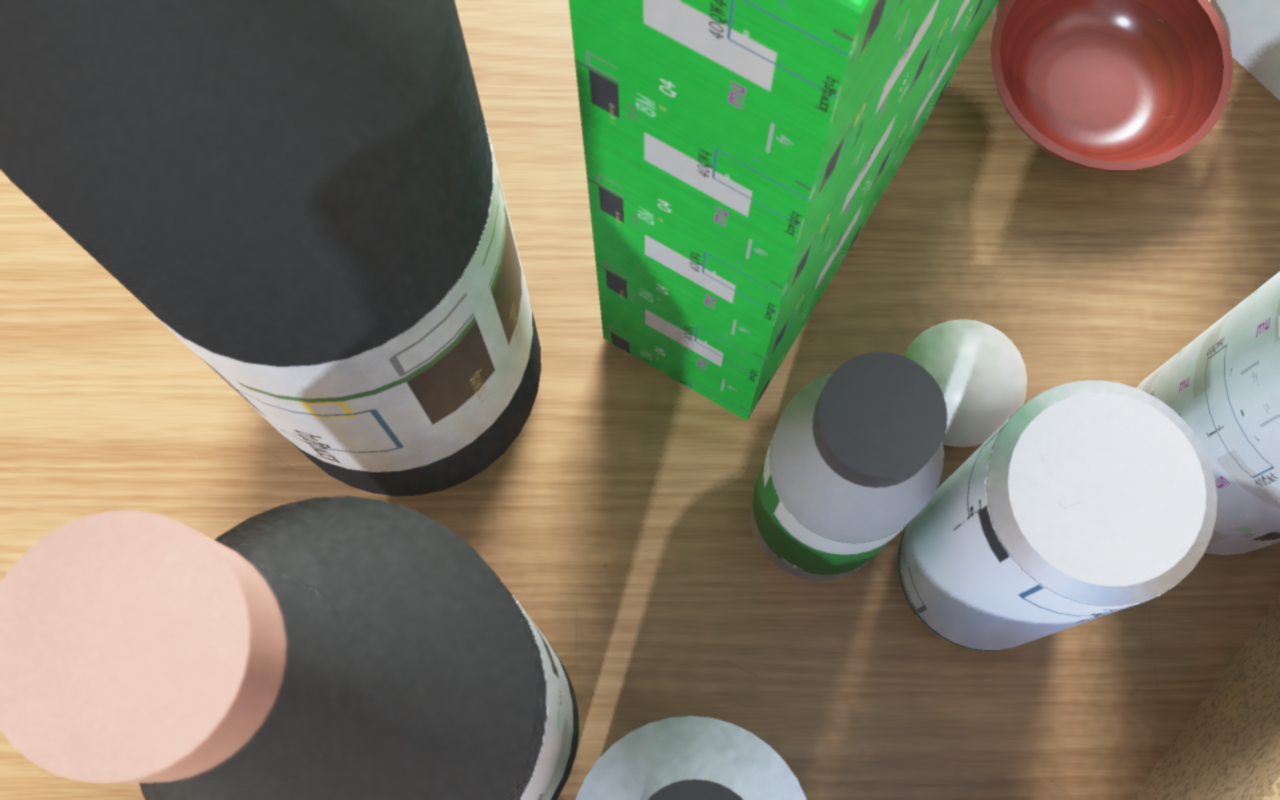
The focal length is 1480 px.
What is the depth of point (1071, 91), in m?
0.50
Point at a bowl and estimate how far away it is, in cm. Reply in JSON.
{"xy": [1112, 77], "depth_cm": 50.4}
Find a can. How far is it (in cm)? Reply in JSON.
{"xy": [1060, 519], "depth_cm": 33.5}
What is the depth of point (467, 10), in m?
0.52
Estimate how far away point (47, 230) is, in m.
0.50
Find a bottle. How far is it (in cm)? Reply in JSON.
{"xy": [849, 466], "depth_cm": 34.0}
